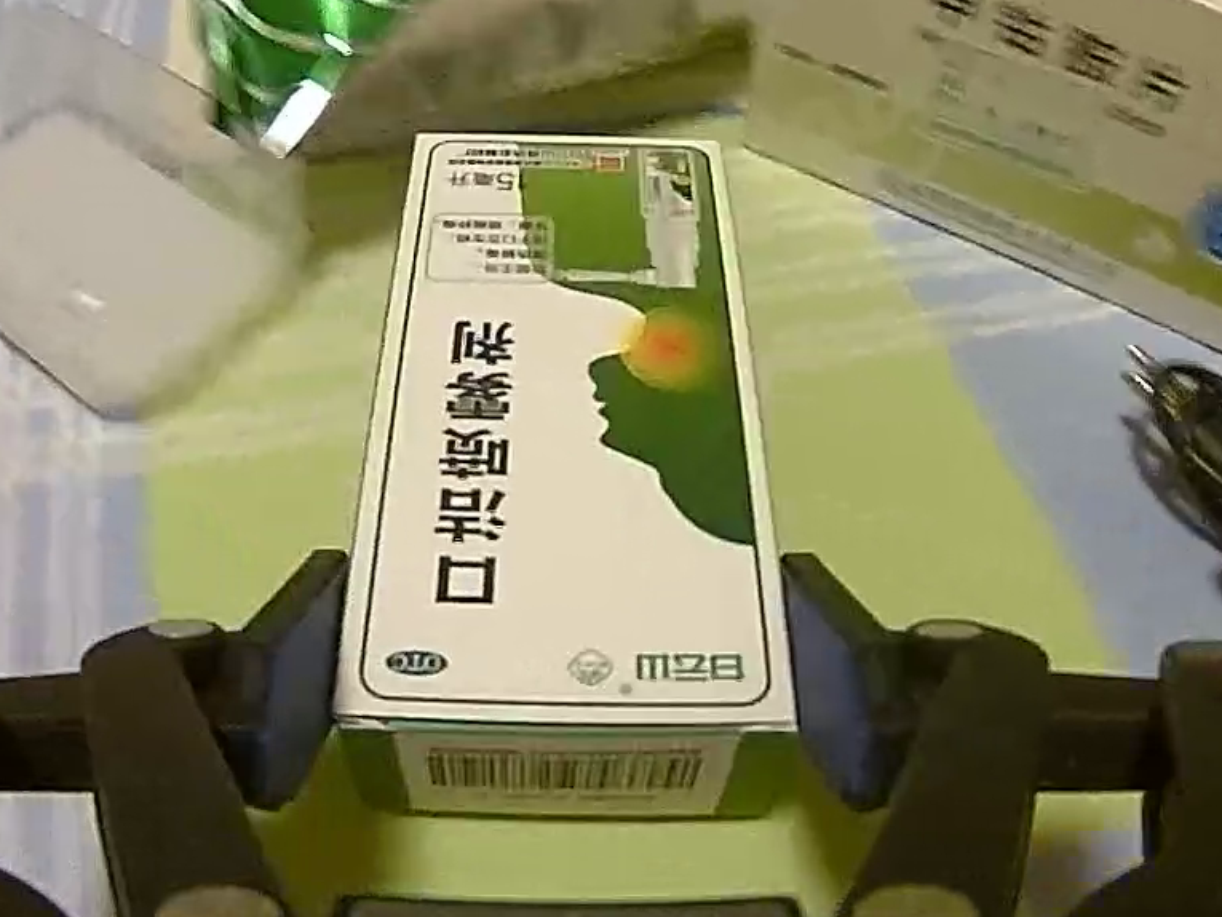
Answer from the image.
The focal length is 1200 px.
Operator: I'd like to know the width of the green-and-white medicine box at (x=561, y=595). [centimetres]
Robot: 5.2 centimetres
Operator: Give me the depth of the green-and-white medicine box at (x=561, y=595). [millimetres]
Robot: 140 millimetres
